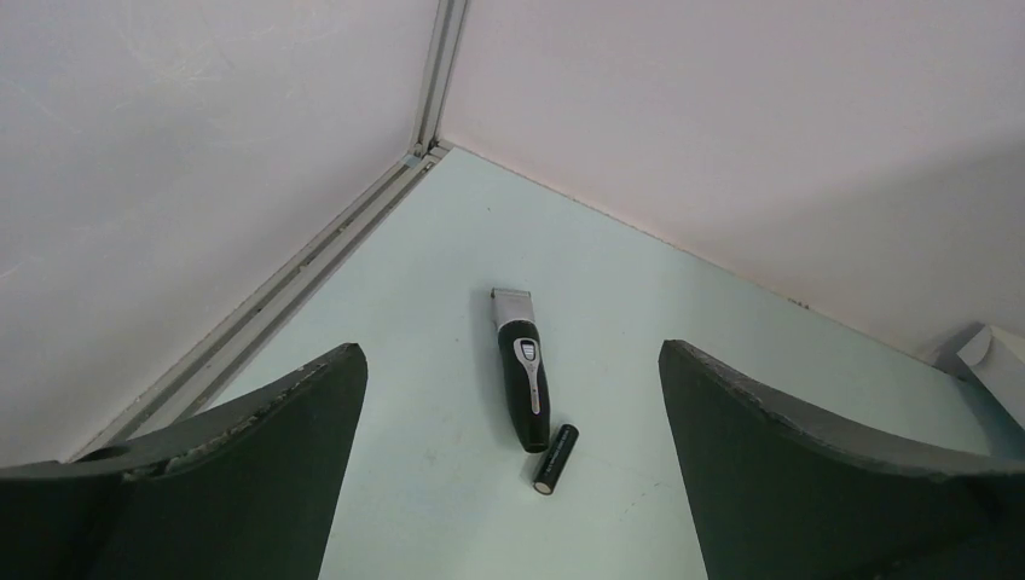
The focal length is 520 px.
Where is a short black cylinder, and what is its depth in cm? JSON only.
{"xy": [560, 447], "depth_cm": 45.0}
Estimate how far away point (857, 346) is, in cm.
73.7
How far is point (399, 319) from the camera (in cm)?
51.3
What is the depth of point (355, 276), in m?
0.534
